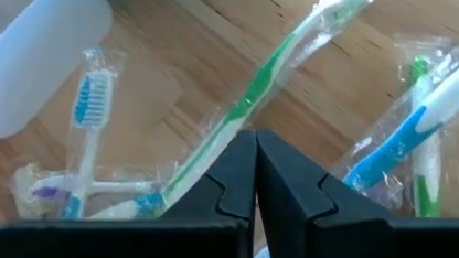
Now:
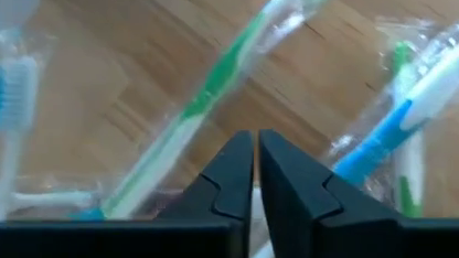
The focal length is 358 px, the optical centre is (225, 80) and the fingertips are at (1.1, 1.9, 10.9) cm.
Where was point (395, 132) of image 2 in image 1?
[412, 135]
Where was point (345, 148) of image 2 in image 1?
[366, 148]
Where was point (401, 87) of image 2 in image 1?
[417, 96]
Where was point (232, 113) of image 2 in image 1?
[268, 117]
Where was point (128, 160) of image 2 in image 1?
[181, 156]
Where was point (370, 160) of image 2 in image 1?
[388, 159]
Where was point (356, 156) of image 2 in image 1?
[376, 155]
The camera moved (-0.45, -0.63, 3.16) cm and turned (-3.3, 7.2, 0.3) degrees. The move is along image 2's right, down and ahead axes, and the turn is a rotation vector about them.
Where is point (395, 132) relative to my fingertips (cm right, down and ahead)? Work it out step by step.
Match in image 1: (412, 135)
Lens distortion: small
Without the rotation = (412, 135) rotated by (3.3, -7.2, -0.3) degrees = (357, 111)
Disparity in x = 357 − 395 = -38 px
Pixels from centre = 357 − 225 = 132 px
Depth = (focal length × move right − pixels from centre × move ahead) / disparity = (358 × (-0.45) − 132 × 3.16) / (-38) = (-161.1 − 417.12) / (-38) = -578.22 / (-38) = 15.2 cm
Right of the camera = (x − centre x) × depth / focal length = (395 − 225) × 15.2 / 358 = 7.2 cm
Down from the camera = (y − centre y) × depth / focal length = (132 − 80) × 15.2 / 358 = 2.2 cm
Offset = (right, down, depth) − fingertips = (7.2, 2.2, 15.2) − (1.1, 1.9, 10.9) = (6.1, 0.3, 4.3) cm
Is that point where the fingertips would close? no
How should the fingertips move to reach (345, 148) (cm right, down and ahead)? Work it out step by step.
Match in image 1: (366, 148)
Lens distortion: small
Without the rotation = (366, 148) rotated by (3.3, -7.2, -0.3) degrees = (316, 124)
Disparity in x = 316 − 345 = -29 px
Pixels from centre = 316 − 225 = 91 px
Depth = (focal length × move right − pixels from centre × move ahead) / disparity = (358 × (-0.45) − 91 × 3.16) / (-29) = (-161.1 − 287.56) / (-29) = -448.66 / (-29) = 15.5 cm
Right of the camera = (x − centre x) × depth / focal length = (345 − 225) × 15.5 / 358 = 5.2 cm
Down from the camera = (y − centre y) × depth / focal length = (148 − 80) × 15.5 / 358 = 2.9 cm
Offset = (right, down, depth) − fingertips = (5.2, 2.9, 15.5) − (1.1, 1.9, 10.9) = (4.1, 1.0, 4.6) cm
Is that point where the fingertips would close? no
